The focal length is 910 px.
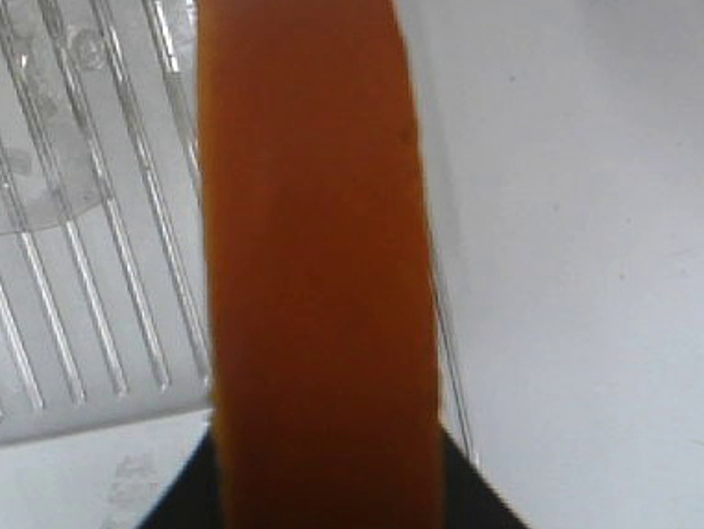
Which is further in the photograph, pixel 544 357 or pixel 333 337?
pixel 544 357

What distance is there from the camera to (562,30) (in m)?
0.200

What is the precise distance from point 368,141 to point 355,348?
0.017 metres

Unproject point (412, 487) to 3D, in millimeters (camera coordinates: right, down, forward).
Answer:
(5, 19, 78)

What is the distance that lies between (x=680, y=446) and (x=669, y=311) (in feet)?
0.122

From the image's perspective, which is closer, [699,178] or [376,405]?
[376,405]

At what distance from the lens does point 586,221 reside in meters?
0.215

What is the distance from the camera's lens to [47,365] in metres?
0.227

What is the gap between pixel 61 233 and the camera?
0.214 meters

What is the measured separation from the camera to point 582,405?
23.2 centimetres

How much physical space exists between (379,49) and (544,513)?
190 millimetres

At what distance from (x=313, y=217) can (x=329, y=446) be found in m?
0.019

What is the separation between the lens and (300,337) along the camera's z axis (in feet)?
0.244

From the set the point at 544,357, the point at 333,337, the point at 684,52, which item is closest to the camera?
the point at 333,337

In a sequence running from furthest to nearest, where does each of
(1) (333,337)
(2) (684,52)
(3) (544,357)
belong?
(3) (544,357), (2) (684,52), (1) (333,337)

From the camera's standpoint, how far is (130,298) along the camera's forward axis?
0.726 ft

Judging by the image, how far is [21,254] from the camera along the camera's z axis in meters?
0.216

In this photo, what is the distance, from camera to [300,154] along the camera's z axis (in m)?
0.074

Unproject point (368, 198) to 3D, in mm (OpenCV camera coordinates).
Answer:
(1, -5, 75)

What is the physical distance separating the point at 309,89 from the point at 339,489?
3.4 cm

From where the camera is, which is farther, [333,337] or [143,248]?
[143,248]

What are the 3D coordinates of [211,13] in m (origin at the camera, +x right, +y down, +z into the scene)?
(-0.013, -0.023, 0.083)

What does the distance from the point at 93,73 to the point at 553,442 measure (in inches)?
5.67
